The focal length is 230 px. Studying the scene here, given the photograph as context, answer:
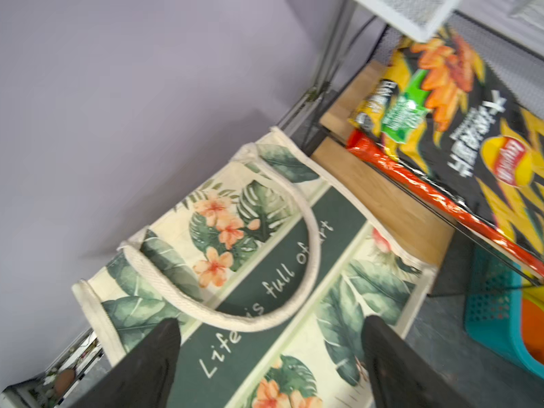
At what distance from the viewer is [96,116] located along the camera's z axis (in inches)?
6.91

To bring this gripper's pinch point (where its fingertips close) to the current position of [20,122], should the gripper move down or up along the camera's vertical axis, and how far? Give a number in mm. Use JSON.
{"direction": "up", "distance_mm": 97}

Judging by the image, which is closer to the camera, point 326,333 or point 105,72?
point 105,72

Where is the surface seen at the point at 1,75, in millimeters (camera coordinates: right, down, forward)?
(-146, -65, 119)

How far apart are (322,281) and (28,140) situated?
0.262 meters

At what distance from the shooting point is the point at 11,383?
0.277m

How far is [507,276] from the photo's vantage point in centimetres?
32.4

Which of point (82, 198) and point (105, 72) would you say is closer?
point (105, 72)

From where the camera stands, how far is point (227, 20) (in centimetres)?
22.6

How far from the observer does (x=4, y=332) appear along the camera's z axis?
0.741 ft

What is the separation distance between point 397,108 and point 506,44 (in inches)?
6.17

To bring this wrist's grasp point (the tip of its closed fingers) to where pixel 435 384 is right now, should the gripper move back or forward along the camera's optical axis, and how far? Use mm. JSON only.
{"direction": "back", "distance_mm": 31}

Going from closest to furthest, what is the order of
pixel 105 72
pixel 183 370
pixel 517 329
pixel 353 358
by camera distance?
1. pixel 105 72
2. pixel 183 370
3. pixel 353 358
4. pixel 517 329

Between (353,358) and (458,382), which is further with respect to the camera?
(458,382)

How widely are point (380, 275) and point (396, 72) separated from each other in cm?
19.7

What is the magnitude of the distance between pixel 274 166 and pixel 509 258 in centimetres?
26.6

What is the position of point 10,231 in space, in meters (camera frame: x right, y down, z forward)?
(-0.205, 0.020, 0.174)

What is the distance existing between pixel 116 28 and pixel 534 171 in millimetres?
409

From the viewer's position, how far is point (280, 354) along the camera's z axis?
213mm

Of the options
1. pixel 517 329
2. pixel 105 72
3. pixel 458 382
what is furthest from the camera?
pixel 458 382

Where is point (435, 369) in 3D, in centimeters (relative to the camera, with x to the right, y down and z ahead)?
(24.5, 23.2, 35.3)

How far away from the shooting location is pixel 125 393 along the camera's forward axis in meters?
0.061

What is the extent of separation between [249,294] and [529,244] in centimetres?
26.2

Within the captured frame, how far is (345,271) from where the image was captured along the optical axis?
253 mm

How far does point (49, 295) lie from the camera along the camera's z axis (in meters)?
0.246

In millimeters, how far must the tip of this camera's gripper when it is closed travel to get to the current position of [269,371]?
145

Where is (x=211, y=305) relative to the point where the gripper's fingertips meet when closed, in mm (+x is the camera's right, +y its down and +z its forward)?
(-55, 42, 126)
